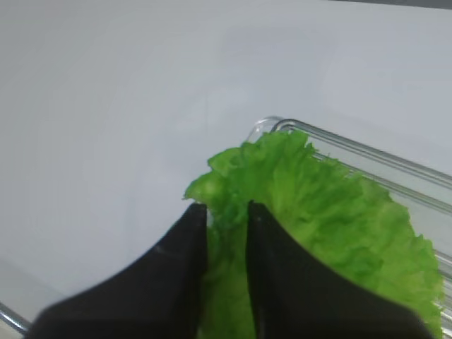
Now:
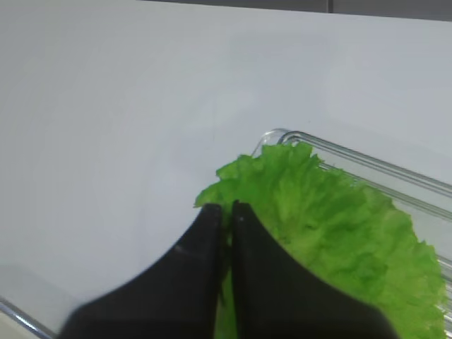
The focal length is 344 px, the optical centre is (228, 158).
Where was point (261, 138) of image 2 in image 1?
[254, 127]
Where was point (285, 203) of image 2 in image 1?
[277, 194]
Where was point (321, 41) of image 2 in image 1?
[319, 26]
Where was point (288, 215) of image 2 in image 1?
[280, 207]
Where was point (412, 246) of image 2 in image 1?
[408, 240]
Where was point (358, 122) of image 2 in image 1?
[356, 111]
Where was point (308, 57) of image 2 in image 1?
[305, 42]
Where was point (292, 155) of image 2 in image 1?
[286, 144]
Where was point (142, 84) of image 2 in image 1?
[133, 69]
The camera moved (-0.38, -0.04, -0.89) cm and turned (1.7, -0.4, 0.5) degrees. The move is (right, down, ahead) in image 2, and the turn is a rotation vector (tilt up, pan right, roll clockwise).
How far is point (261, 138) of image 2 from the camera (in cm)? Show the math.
In image 1: (254, 127)
Lens distortion: small
With the camera's turn undone = (254, 127) rotated by (-1.7, 0.4, -0.5) degrees = (256, 137)
Parallax in x = 256 - 261 = -5 px, too small to triangulate
Estimated depth ≈ 26.5 cm
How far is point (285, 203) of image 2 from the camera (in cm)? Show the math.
In image 1: (277, 194)
Lens distortion: small
With the camera's turn undone = (277, 194) rotated by (-1.7, 0.4, -0.5) degrees = (280, 204)
Parallax in x = 280 - 285 = -5 px, too small to triangulate
Estimated depth ≈ 15.1 cm
